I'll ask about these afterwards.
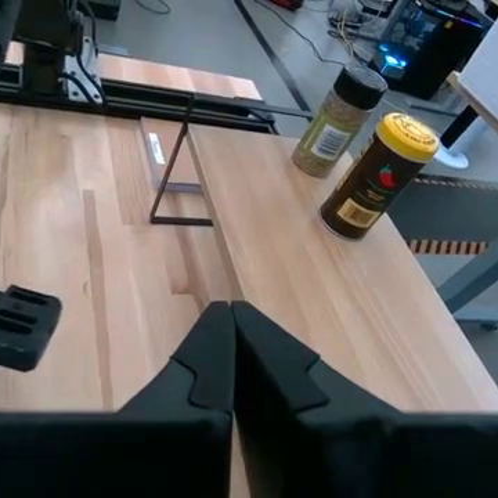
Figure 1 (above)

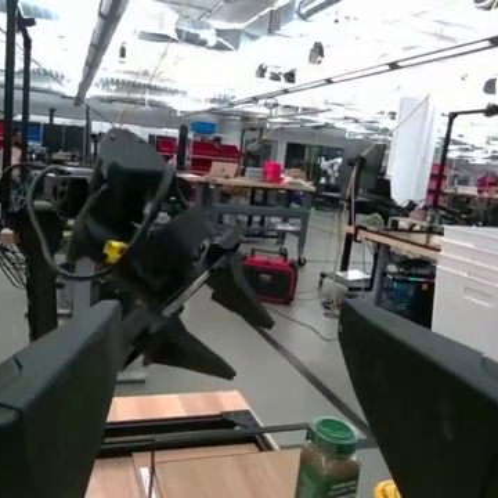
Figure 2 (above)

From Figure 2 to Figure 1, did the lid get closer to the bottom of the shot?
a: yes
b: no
b
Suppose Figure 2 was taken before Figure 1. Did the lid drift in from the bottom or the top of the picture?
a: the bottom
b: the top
a
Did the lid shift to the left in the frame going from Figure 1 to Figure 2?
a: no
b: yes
b
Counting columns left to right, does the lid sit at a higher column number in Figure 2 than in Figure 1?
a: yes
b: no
b
